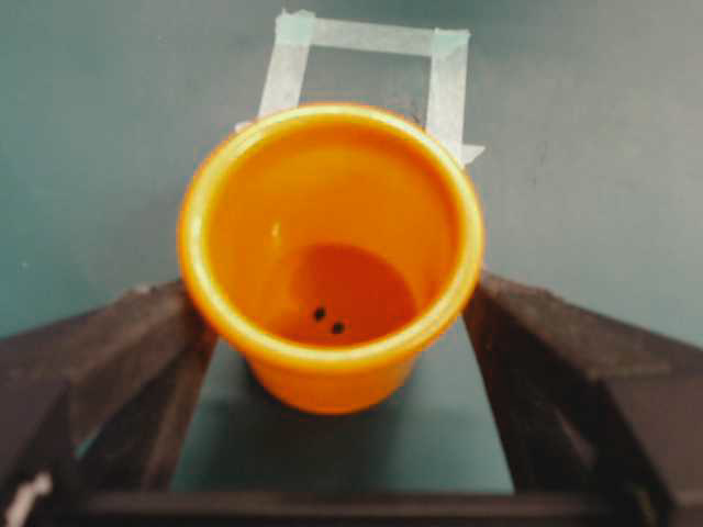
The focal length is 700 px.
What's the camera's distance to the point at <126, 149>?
20.7 cm, roughly.
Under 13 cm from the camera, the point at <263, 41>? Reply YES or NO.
NO
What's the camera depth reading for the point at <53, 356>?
Its depth is about 10.2 cm.
